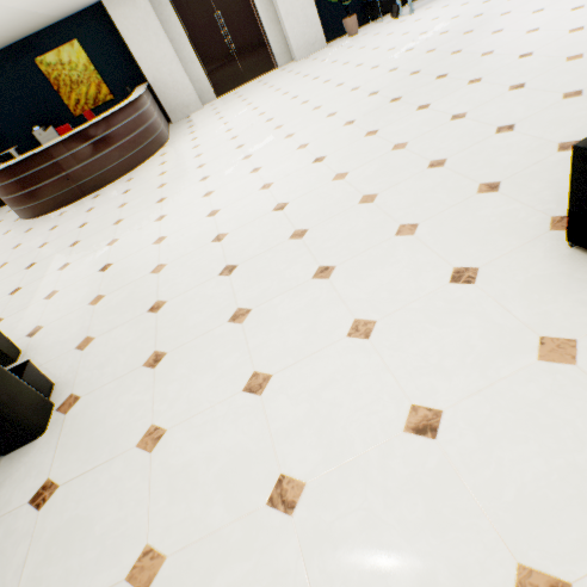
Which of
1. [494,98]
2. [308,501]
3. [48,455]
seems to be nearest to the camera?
[308,501]

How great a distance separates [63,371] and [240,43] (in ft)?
35.4

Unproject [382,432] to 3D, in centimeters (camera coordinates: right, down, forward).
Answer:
(45, 69, 187)

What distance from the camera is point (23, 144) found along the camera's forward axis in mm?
10922

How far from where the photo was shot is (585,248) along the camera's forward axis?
7.01ft

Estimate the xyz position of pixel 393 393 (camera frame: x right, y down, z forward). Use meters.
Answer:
(0.53, 0.53, 2.00)

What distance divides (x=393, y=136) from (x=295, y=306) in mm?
2810

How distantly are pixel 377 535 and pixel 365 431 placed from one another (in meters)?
0.47

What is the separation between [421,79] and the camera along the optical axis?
567 centimetres

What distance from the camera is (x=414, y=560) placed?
4.73ft

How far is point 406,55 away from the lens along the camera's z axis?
7.03 meters

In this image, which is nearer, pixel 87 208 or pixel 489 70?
pixel 489 70

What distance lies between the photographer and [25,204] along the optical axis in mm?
8366

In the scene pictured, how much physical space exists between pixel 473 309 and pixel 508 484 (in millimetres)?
994

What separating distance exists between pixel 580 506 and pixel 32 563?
2.67 metres

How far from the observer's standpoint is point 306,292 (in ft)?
9.64

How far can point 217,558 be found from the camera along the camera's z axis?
1.75 metres

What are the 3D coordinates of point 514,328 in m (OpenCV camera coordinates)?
(1.19, 0.19, 1.99)

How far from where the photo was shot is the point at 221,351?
2819mm

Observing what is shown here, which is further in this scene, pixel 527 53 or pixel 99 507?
pixel 527 53

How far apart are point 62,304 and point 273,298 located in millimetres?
2926

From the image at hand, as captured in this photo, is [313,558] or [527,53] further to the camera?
[527,53]

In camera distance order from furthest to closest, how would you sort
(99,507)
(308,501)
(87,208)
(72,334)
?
1. (87,208)
2. (72,334)
3. (99,507)
4. (308,501)
